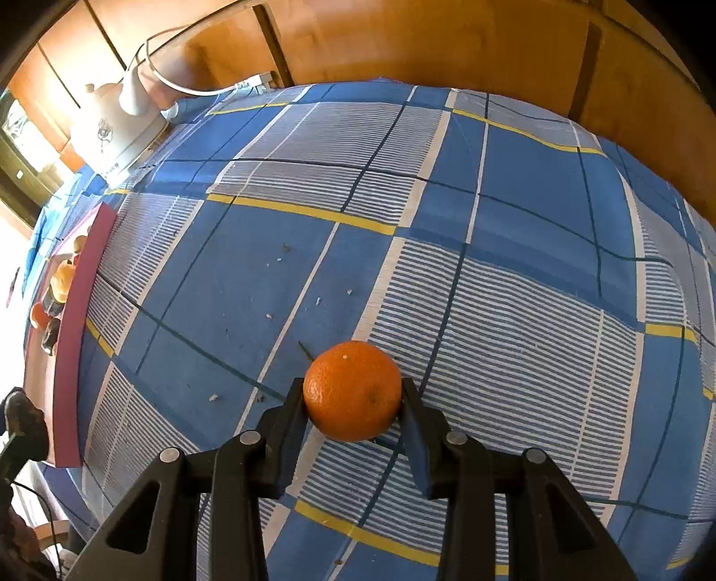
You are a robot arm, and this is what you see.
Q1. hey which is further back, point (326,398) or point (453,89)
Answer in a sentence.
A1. Point (453,89) sits farther back.

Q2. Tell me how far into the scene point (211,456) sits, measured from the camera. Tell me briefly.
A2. Maybe 7.2 cm.

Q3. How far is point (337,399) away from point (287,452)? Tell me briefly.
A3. approx 2.7 cm

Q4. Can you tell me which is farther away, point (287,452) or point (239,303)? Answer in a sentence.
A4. It would be point (239,303).

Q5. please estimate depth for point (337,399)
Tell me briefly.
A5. Approximately 9.5 cm.

